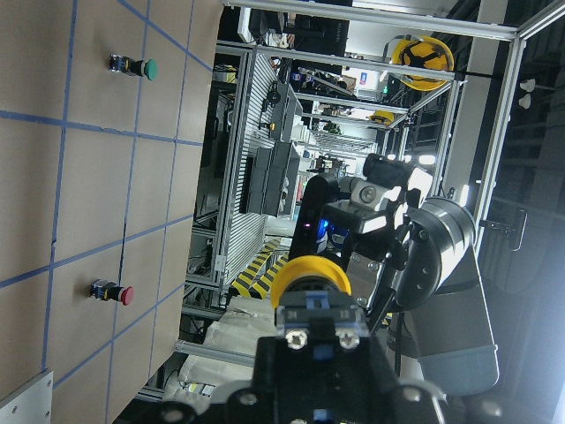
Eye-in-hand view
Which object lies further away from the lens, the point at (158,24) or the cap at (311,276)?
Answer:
point at (158,24)
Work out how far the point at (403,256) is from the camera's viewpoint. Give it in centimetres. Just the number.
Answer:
24.0
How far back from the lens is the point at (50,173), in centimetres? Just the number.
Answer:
64.7
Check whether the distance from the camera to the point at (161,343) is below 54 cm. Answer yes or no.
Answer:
no
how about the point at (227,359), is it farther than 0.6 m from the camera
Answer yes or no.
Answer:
yes
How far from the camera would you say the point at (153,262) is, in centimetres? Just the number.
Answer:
111.7
